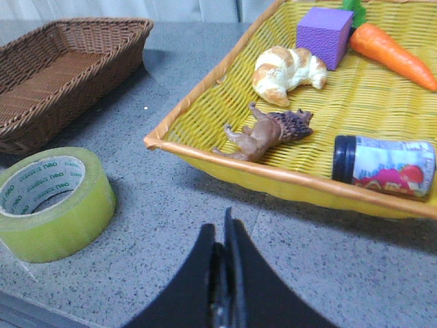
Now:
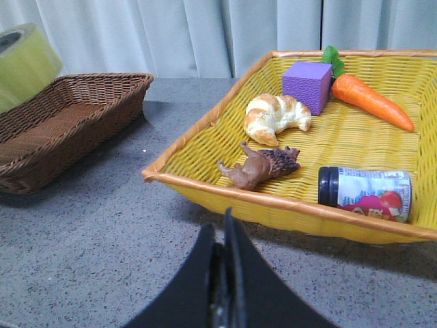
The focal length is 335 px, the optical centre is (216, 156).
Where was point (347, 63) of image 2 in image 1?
[369, 10]
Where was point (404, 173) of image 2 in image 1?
[428, 144]
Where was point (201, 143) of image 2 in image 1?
[207, 104]
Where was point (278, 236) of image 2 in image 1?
[287, 207]
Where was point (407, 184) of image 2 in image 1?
[431, 158]
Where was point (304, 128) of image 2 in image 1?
[318, 86]
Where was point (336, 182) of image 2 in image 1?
[353, 153]
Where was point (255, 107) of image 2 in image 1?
[266, 62]
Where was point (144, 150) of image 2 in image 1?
[145, 108]
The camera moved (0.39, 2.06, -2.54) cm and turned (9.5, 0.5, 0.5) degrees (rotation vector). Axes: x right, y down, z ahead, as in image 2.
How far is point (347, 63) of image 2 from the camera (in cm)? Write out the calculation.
Same point in image 1: (369, 10)
Lens distortion: small
Corrected for the turn = (369, 10) rotated by (-9.5, -0.5, -0.5) degrees = (356, 71)
Shift in x = 356 - 347 = 9 px, too small to triangulate
Estimated depth ≈ 55.4 cm
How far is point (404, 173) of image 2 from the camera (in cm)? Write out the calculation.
Same point in image 1: (428, 144)
Lens distortion: small
Corrected for the turn = (428, 144) rotated by (-9.5, -0.5, -0.5) degrees = (426, 198)
Shift in y = 198 - 173 = 25 px
Pixels from centre = 198 - 156 = 42 px
Depth = (focal length × move down - pixels from centre × move ahead) / shift = (335 × 2.06 - 42 × (-2.54)) / 25 = (690.1 - (-106.68)) / 25 = 796.78 / 25 = 31.9 cm
